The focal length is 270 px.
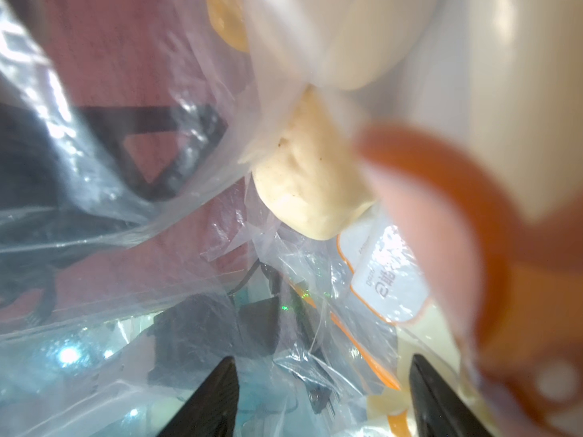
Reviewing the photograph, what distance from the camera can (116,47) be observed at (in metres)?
0.408

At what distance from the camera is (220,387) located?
0.277 feet

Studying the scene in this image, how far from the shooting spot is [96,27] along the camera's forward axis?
390mm

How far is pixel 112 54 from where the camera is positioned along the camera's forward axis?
41.1 cm

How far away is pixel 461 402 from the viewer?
0.066 meters

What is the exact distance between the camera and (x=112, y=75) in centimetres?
42.3

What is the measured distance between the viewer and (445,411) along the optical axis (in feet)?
0.210

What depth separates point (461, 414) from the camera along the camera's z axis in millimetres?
62

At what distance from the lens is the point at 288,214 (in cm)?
15.0
